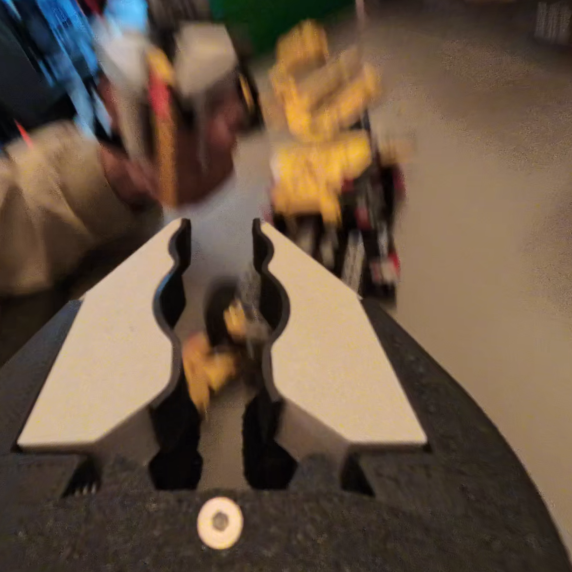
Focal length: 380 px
Input: Along the viewing direction, how far away is the point at <378, 40>? In millimeters, please.
Output: roughly 471mm
Input: If I'm looking through this camera, how far away is the point at <424, 483>? In millimeters, please.
Output: roughly 64mm
Input: Depth reading at the point at <58, 192>? In millimeters, please.
Output: roughly 321mm
Input: Distance from camera to the point at <481, 169>: does it exceed 100mm?
Output: yes
Input: Please compare the point at <551, 63> and the point at <55, 85> and say which is nearer to the camera.
Output: the point at <551, 63>
